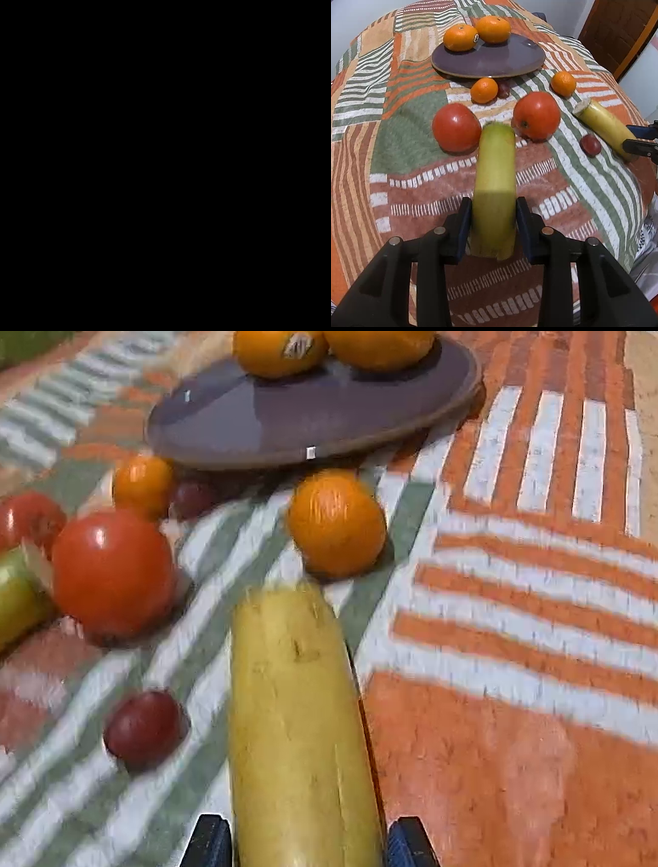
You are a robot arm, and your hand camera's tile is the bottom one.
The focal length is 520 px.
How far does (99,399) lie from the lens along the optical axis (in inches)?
15.31

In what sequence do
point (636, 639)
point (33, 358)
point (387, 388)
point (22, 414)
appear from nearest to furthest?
point (636, 639)
point (387, 388)
point (22, 414)
point (33, 358)

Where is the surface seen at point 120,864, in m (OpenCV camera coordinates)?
(-0.057, 0.070, 0.122)

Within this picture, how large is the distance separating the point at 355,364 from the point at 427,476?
0.389ft

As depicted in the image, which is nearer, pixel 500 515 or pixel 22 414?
pixel 500 515

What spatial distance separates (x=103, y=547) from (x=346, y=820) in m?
0.131

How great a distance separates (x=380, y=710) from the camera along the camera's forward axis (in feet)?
0.493

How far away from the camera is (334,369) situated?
1.043 ft

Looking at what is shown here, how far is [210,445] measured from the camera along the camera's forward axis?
0.877 feet

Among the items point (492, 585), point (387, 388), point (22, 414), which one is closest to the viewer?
point (492, 585)

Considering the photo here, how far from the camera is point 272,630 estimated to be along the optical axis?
0.141 meters

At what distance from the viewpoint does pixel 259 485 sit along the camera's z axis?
24.8 cm

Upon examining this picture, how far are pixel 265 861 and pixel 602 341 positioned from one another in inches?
16.31

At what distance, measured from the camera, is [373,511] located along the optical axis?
183 millimetres

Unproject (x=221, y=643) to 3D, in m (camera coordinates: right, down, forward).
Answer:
(-0.037, 0.015, 0.178)

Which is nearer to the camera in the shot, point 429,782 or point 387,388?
point 429,782

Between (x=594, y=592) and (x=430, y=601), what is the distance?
6.1 centimetres

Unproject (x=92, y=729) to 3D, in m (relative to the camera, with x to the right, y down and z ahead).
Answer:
(-0.081, 0.042, 0.163)

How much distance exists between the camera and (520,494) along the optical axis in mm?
213

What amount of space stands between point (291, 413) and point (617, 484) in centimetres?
17.5

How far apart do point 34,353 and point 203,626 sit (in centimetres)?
158.9

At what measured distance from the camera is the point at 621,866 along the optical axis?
11.1 cm
